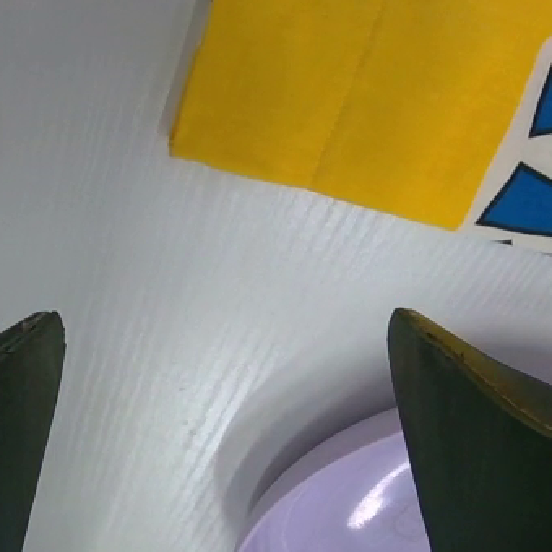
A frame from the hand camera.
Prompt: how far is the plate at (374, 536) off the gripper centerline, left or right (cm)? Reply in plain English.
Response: Measured left/right from the fingertips, the plate at (374, 536) sits 7.2 centimeters right.

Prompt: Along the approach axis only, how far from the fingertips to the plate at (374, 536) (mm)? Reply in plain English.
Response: To be level with the plate at (374, 536), the gripper must still advance 6 millimeters.

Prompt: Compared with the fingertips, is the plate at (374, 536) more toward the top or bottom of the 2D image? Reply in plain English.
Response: The plate at (374, 536) is nearer the bottom of the 2D image than the fingertips.

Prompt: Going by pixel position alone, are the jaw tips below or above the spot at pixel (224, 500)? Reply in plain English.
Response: The jaw tips appear above the spot at pixel (224, 500) in the frame.

